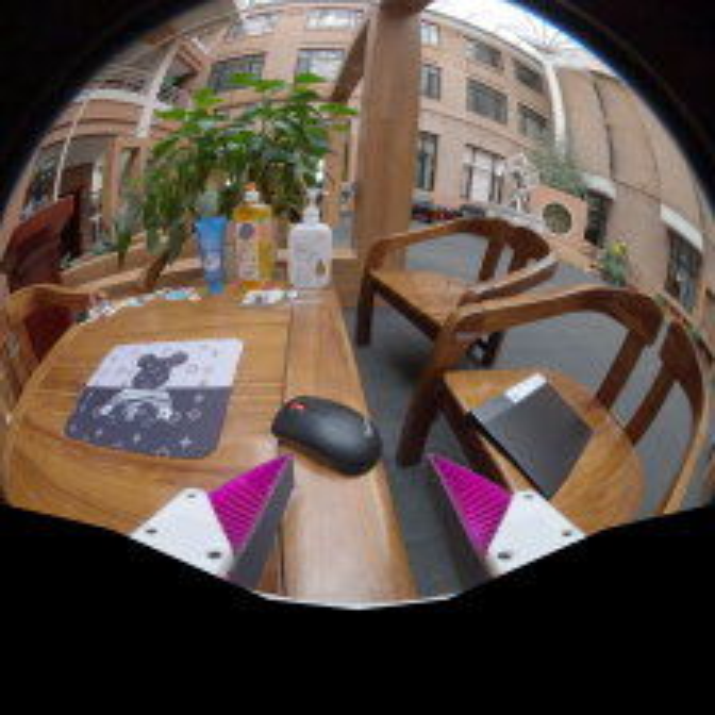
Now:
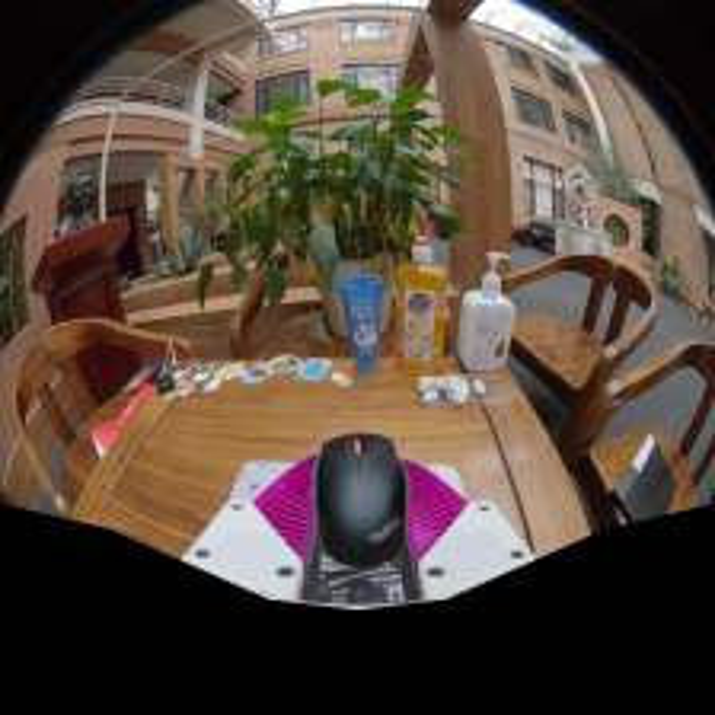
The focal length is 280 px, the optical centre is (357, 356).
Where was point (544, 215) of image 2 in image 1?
[479, 199]
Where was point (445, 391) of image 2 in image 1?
[261, 296]
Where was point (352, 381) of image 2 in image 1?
[201, 298]
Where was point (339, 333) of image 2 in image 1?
hidden
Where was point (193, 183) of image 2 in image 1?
[135, 163]
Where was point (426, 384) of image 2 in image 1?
[250, 294]
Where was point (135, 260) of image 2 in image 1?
[76, 240]
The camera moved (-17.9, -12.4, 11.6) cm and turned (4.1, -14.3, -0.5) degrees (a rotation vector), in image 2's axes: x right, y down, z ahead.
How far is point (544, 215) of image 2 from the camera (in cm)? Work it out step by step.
In image 1: (479, 199)
Lens distortion: too large to triangulate
Estimated depth ≈ 545.8 cm
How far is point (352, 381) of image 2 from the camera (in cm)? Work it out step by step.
In image 1: (201, 298)
Lens distortion: too large to triangulate
Estimated depth ≈ 45.9 cm
